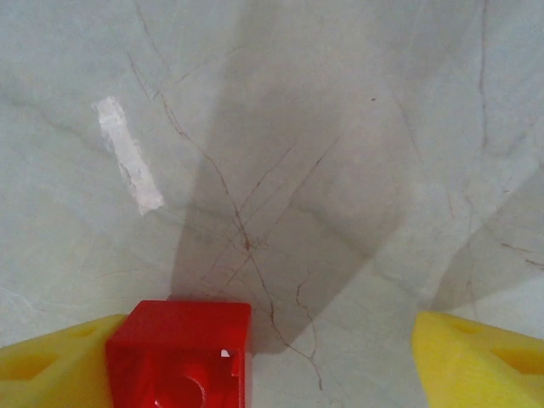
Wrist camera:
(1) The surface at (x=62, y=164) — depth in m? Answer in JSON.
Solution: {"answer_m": 0.091}
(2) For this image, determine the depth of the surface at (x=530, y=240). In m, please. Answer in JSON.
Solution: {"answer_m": 0.090}
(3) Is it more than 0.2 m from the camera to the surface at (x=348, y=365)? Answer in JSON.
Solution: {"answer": false}
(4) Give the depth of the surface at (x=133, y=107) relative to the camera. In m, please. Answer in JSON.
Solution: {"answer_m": 0.087}
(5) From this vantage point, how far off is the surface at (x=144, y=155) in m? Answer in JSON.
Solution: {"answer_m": 0.089}
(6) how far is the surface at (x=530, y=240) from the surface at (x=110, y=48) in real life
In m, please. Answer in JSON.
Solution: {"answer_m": 0.122}
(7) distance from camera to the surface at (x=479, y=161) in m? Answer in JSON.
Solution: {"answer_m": 0.086}
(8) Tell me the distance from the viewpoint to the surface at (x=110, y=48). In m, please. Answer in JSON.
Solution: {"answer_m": 0.084}
